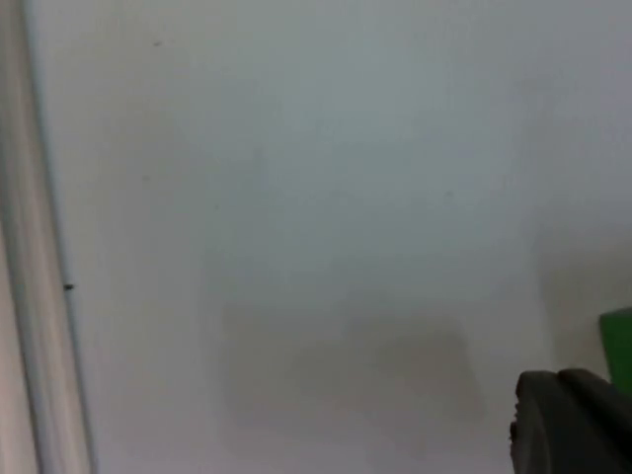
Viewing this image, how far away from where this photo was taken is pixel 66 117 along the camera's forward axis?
15.0 cm

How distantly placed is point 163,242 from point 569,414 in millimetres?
97

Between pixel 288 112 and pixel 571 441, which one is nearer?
pixel 571 441

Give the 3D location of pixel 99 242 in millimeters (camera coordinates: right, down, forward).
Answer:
(-53, -1, 147)

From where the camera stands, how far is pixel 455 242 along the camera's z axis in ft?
0.524

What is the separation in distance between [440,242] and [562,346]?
1.64 inches

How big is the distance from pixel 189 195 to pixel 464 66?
0.083m

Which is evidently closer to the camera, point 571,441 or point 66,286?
point 571,441

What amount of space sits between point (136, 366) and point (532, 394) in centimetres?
8.8

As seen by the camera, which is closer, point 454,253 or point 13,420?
point 13,420

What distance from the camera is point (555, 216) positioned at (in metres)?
0.165

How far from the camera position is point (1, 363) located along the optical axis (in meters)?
0.140

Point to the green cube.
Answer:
(619, 348)

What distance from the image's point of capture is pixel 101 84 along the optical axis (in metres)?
0.152

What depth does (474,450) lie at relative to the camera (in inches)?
6.01

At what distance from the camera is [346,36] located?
0.537ft

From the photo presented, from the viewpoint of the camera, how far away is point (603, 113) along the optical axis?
17.2 centimetres

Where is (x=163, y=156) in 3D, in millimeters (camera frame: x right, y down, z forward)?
(-39, -23, 152)
